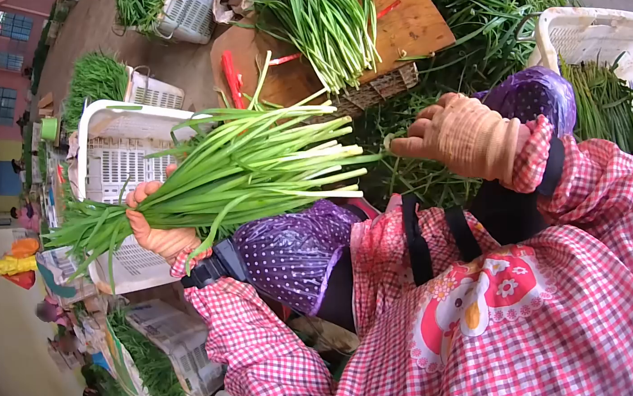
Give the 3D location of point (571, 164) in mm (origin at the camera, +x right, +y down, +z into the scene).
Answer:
(247, -20, 181)

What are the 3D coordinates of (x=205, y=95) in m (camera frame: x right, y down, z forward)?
(-0.520, -0.453, 1.134)

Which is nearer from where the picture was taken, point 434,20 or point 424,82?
point 434,20

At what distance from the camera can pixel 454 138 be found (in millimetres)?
249

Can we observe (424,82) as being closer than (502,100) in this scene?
No

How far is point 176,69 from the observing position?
3.937ft

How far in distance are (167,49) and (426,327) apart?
1.679 meters

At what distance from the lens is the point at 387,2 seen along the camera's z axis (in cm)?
48.3

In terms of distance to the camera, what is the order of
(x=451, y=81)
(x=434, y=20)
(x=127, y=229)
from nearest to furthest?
1. (x=127, y=229)
2. (x=434, y=20)
3. (x=451, y=81)

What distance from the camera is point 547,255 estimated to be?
0.209 m

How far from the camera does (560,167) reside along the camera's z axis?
191 millimetres

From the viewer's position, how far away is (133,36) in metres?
1.424

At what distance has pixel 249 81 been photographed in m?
0.658

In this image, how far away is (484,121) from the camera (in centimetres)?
23.2

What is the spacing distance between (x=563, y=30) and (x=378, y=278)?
2.155 feet

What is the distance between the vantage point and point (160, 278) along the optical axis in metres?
0.638

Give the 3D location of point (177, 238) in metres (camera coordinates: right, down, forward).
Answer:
(-0.194, 0.063, 0.351)

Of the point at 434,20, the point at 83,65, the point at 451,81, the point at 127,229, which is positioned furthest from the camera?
the point at 83,65

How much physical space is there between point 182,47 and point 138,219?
1.259m

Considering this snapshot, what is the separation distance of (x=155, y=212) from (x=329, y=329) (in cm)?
67.4

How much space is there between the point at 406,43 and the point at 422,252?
0.411 m

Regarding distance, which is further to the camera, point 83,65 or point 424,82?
point 83,65

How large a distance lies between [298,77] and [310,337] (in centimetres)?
80.1
